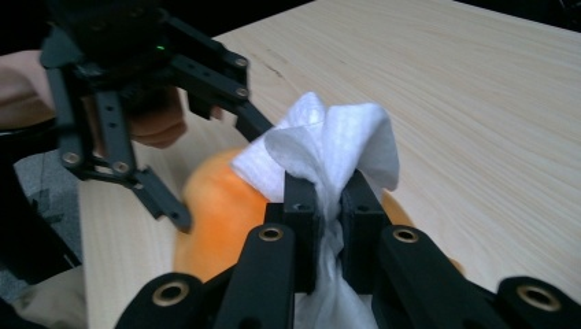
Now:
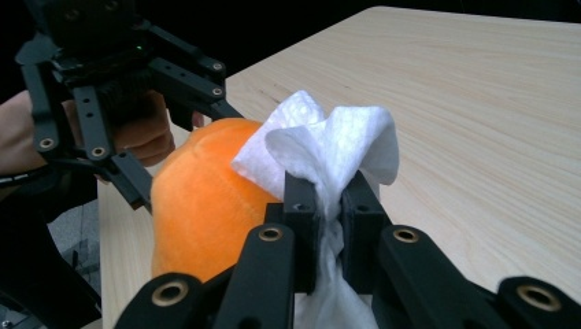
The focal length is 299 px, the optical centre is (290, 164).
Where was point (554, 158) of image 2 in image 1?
[525, 153]
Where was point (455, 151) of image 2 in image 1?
[439, 137]
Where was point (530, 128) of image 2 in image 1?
[509, 123]
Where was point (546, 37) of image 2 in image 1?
[533, 38]
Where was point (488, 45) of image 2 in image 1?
[481, 39]
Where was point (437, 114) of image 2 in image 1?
[427, 100]
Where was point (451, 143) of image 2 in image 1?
[436, 129]
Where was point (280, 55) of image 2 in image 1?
[275, 19]
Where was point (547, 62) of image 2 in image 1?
[531, 63]
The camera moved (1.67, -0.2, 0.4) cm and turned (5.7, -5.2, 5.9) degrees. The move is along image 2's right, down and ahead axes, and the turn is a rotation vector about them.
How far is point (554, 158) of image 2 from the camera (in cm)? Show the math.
Match in image 1: (525, 153)
Lens distortion: small
With the camera's turn undone = (525, 153) rotated by (-5.7, 5.2, -5.9) degrees = (571, 156)
Shift in x = 571 - 554 = 17 px
Pixels from centre = 571 - 290 = 281 px
Depth = (focal length * move right - pixels from centre * move ahead) / shift = (299 * 1.67 - 281 * 0.4) / 17 = (499.33 - 112.4) / 17 = 386.93 / 17 = 22.8 cm
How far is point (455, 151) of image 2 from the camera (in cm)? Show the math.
Match in image 1: (439, 137)
Lens distortion: small
With the camera's turn undone = (439, 137) rotated by (-5.7, 5.2, -5.9) degrees = (471, 149)
Shift in x = 471 - 455 = 16 px
Pixels from centre = 471 - 290 = 181 px
Depth = (focal length * move right - pixels from centre * move ahead) / shift = (299 * 1.67 - 181 * 0.4) / 16 = (499.33 - 72.4) / 16 = 426.93 / 16 = 26.7 cm
